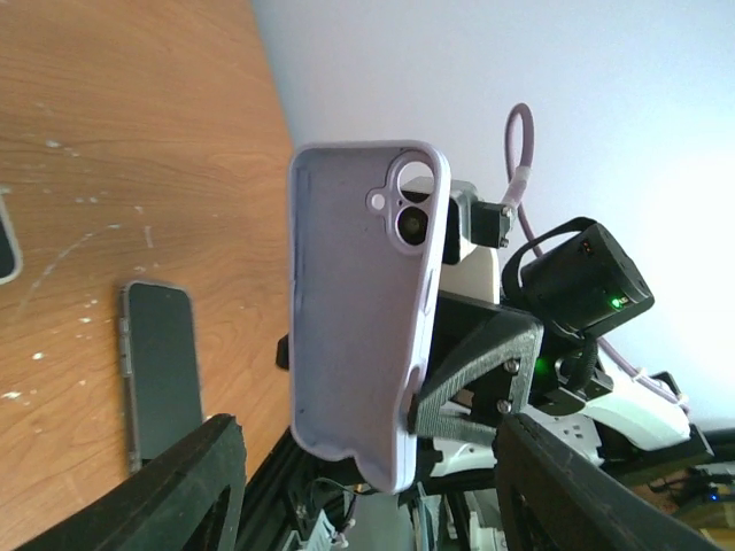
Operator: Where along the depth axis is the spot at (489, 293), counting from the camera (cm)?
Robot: Estimated at 25.6 centimeters.
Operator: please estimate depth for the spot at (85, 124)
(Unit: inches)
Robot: Its depth is about 13.3 inches.
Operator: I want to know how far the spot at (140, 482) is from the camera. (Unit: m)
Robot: Maybe 0.063 meters.
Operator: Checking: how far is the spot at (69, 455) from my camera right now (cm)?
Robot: The depth is 26.5 centimeters.
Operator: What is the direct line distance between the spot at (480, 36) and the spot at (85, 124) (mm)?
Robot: Just about 615 millimeters.
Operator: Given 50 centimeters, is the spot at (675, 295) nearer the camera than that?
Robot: No.
